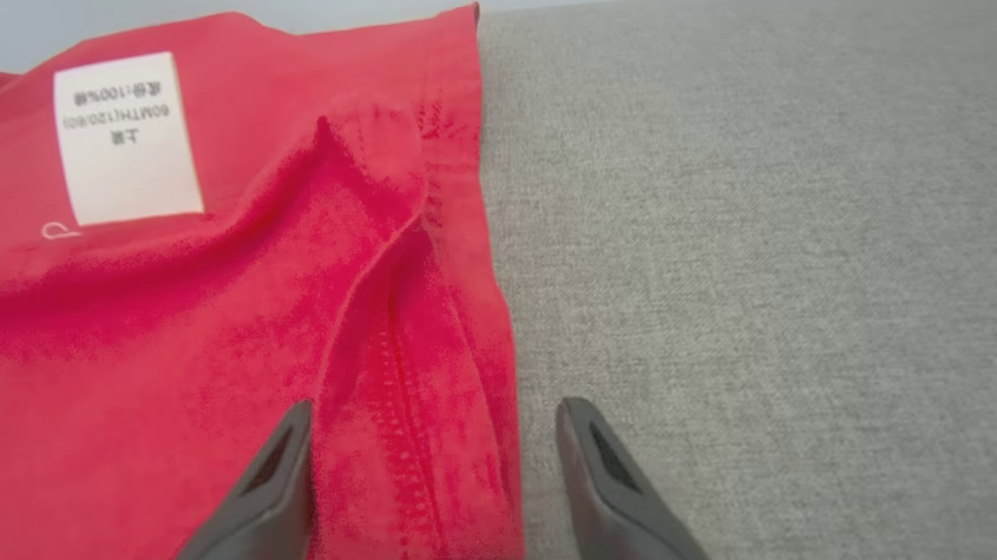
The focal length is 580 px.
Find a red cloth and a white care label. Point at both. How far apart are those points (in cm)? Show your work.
Red cloth: at (2, 395), depth ≈ 11.9 cm
White care label: at (117, 104), depth ≈ 11.4 cm
Gap in the image plane ≈ 6.5 cm
Depth gap = 11.9 - 11.4 = 0.5 cm
Straight-line distance = √(gap in the image plane² + depth gap²) = √(6.5² + 0.5²) = 6.5 cm
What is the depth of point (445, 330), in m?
0.108
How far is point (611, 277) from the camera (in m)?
0.131
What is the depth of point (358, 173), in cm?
12.4
